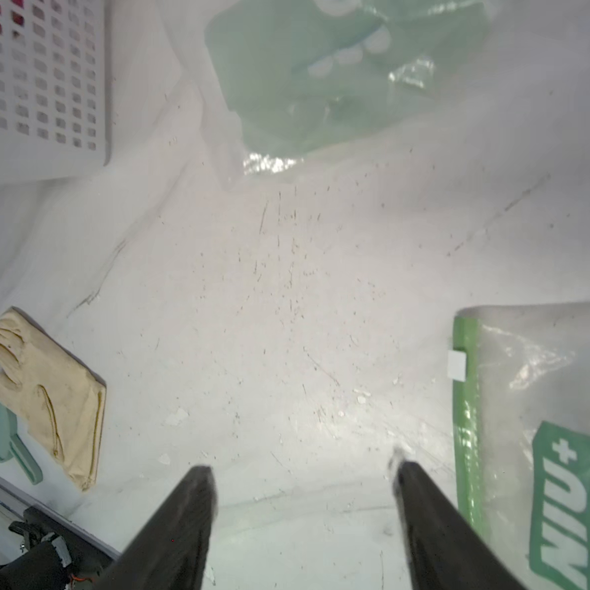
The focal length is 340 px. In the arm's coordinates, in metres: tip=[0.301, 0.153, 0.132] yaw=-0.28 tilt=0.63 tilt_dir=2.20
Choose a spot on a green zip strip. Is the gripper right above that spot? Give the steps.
Green zip strip: pixel (471, 494)
Spot straight below the gripper: (403, 369)
Offset right in the picture ≈ 0.039 m
Offset up in the picture ≈ -0.056 m
Picture right, in the arm's axes = (cos(yaw), sin(yaw)) = (cos(-0.28), sin(-0.28)) = (0.961, -0.276)
Picture up, in the arm's axes = (-sin(yaw), cos(yaw)) = (0.276, 0.961)
Move = offset right · picture right + offset up · picture up = 0.039 · (0.961, -0.276) + (-0.056) · (0.276, 0.961) = (0.022, -0.065) m
Target = tip + move = (0.301, 0.153) + (0.022, -0.065) = (0.323, 0.088) m
Length of the move = √(0.022² + (-0.065)²) = 0.069 m
Lined up (within 0.02 m)? 0.069 ≥ 0.02, so no
